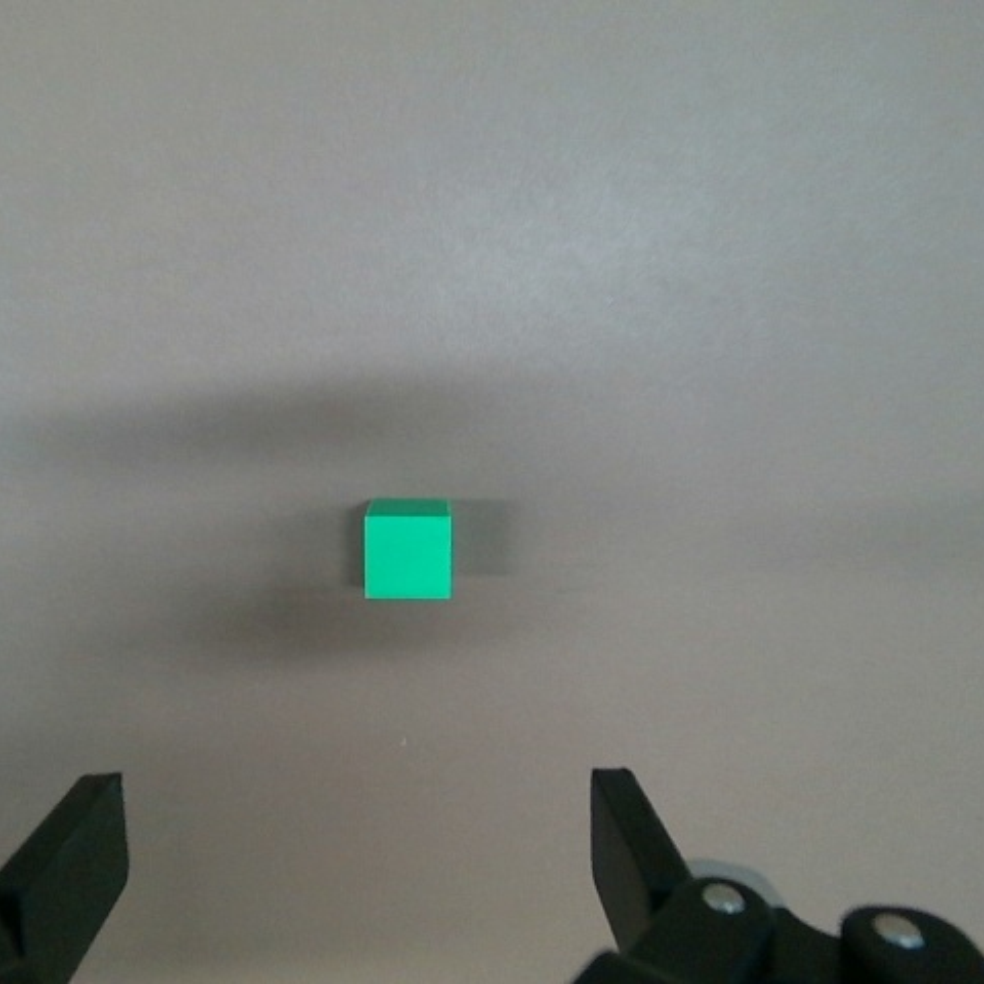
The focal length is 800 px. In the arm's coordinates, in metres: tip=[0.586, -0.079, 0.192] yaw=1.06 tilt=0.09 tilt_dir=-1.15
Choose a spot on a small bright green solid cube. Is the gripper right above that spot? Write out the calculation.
Small bright green solid cube: pixel (408, 531)
Where the gripper would land: (402, 564)
Gap right in the picture: about 0.002 m
Gap up in the picture: about 0.014 m
Picture right, in the arm's axes = (cos(yaw), sin(yaw)) = (cos(1.06), sin(1.06)) = (0.489, 0.872)
Picture up, in the arm's axes = (-sin(yaw), cos(yaw)) = (-0.872, 0.489)
Move = gap right * picture right + gap up * picture up = 0.002 * (0.489, 0.872) + 0.014 * (-0.872, 0.489) = (-0.011, 0.009) m
Goal = tip + move = (0.586, -0.079) + (-0.011, 0.009) = (0.575, -0.070) m
Distance to move = sqrt((-0.011)^2 + 0.009^2) = 0.014 m
Lined up (within 0.02 m)? 0.014 < 0.02, so yes
